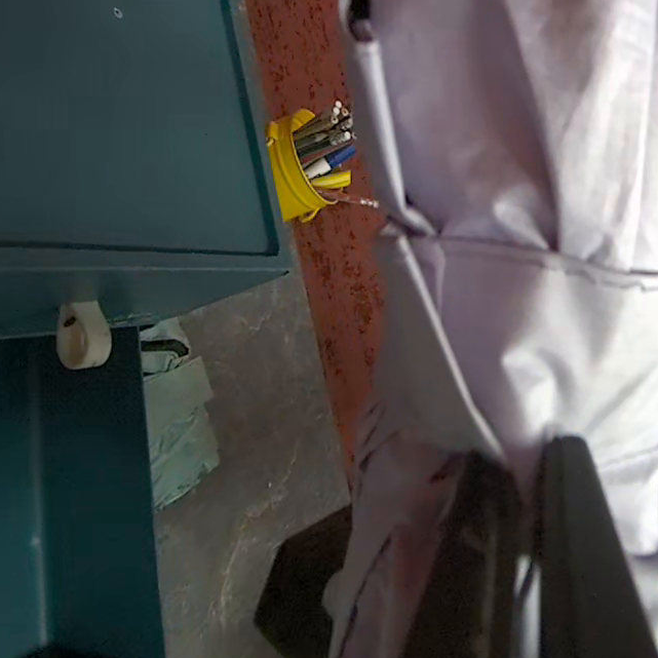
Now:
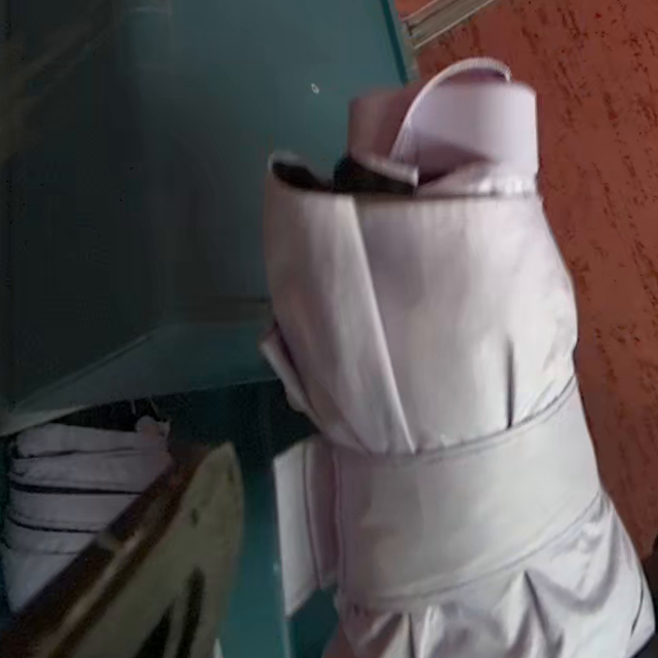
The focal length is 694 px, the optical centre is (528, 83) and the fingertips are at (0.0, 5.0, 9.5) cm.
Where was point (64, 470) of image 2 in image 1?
out of view
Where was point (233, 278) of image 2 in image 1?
[2, 216]
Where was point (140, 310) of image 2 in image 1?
out of view
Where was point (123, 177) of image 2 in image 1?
out of view
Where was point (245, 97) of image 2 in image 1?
[25, 12]
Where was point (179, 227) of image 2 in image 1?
out of view
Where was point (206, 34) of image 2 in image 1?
out of view
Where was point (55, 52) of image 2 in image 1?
out of view
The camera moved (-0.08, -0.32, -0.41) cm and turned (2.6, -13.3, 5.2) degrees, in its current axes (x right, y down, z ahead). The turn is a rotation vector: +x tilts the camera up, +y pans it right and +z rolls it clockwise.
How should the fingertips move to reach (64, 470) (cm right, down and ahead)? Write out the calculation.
In image 1: out of view, so can't triangulate
Depth by eye ≈ 26.0 cm
Right of the camera ≈ -17.5 cm
Down from the camera ≈ 13.6 cm
Offset = (right, down, depth) − fingertips = (-17.5, 13.6, 26.0) − (0.0, 5.0, 9.5) = (-17.5, 8.6, 16.5) cm
Between the fingers? no
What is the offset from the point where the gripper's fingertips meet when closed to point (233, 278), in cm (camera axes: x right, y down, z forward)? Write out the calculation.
In image 1: (2, 216)
Lens distortion: small, but non-square pixels can throw off triangulation
Depth by eye ≈ 22.8 cm
Right of the camera ≈ -9.7 cm
Down from the camera ≈ 6.0 cm
Offset = (right, down, depth) − fingertips = (-9.7, 6.0, 22.8) − (0.0, 5.0, 9.5) = (-9.7, 1.0, 13.3) cm
Between the fingers? no
